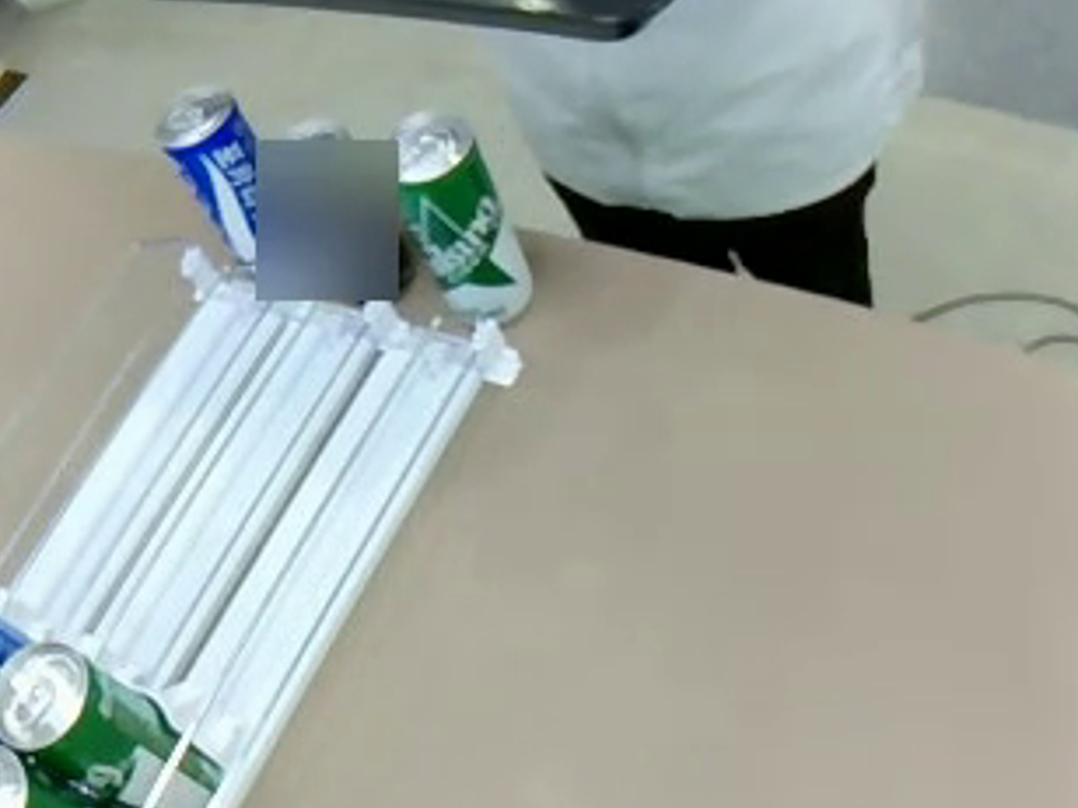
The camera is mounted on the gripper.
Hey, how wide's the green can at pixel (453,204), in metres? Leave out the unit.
0.049
